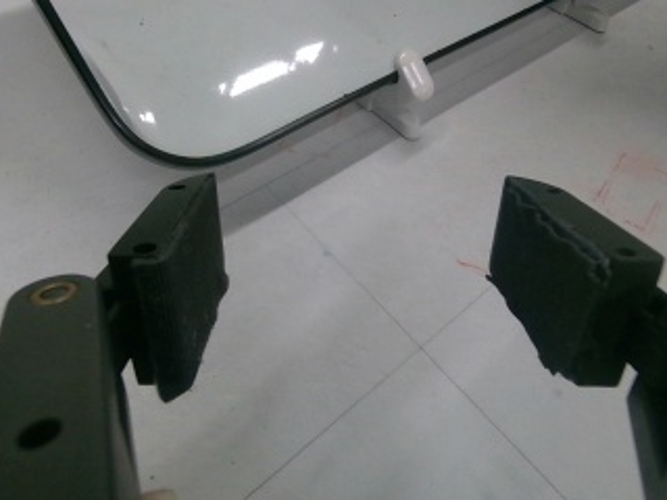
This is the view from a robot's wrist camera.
the surface at (x=269, y=88) distance from the small white clip seen at (x=415, y=71) (m) ... 0.07
camera distance difference the small white clip seen at (x=415, y=71) vs the surface at (x=422, y=328) (m) ... 0.03
camera range to the surface at (x=165, y=148) (m) ... 0.15
camera-to-surface at (x=269, y=88) distance (m) ... 0.17
the surface at (x=394, y=201) depth value (m) ... 0.19
less depth (the surface at (x=653, y=409) vs the surface at (x=190, y=44)) ... surface at (x=653, y=409)
distance from camera to the surface at (x=628, y=432) (m) ... 0.15
measured distance the surface at (x=422, y=328) to the surface at (x=653, y=409) (m) ... 0.09
